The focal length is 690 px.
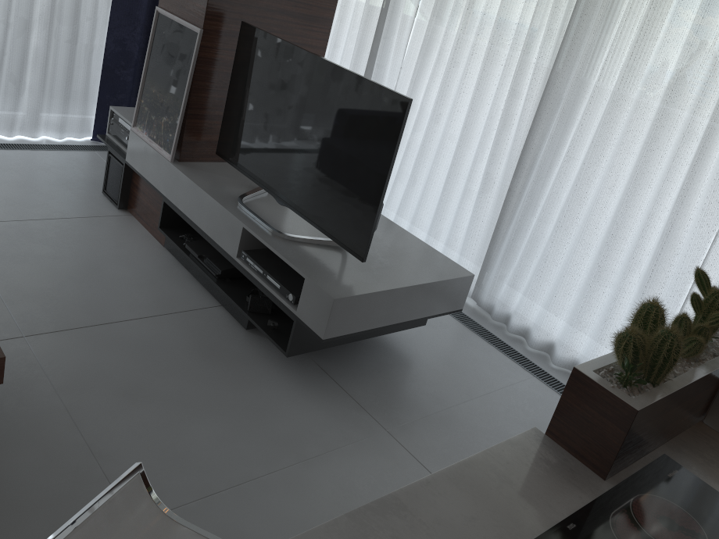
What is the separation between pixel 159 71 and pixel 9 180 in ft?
3.94

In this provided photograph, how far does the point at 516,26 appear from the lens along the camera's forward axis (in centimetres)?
371

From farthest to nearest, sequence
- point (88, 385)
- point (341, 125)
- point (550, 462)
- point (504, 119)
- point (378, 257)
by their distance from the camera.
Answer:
1. point (504, 119)
2. point (378, 257)
3. point (341, 125)
4. point (88, 385)
5. point (550, 462)

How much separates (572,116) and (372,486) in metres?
2.12

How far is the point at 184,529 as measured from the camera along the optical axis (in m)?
1.39

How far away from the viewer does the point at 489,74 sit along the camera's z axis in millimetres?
3894

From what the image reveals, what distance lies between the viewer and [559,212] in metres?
3.68

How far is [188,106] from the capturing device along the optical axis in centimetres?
348

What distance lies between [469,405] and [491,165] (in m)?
1.44

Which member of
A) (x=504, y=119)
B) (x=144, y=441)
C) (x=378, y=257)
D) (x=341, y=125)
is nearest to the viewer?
(x=144, y=441)

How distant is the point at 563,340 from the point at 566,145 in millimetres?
1034

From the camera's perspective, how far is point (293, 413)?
2825 mm

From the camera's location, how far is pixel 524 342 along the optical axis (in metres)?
3.91

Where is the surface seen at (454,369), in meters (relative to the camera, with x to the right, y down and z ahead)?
(0.47, 0.49, 3.45)

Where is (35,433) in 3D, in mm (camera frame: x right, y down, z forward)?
(-1084, 547, 2376)

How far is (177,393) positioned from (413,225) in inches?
84.1

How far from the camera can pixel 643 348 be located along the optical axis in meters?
1.68

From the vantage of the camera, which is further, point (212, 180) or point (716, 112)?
point (212, 180)

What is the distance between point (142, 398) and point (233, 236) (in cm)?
85

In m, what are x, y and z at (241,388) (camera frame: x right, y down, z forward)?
(-0.48, 0.48, 2.88)

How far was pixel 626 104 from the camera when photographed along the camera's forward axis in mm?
3317

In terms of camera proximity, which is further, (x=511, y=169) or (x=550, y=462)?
(x=511, y=169)

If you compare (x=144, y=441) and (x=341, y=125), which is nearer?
(x=144, y=441)
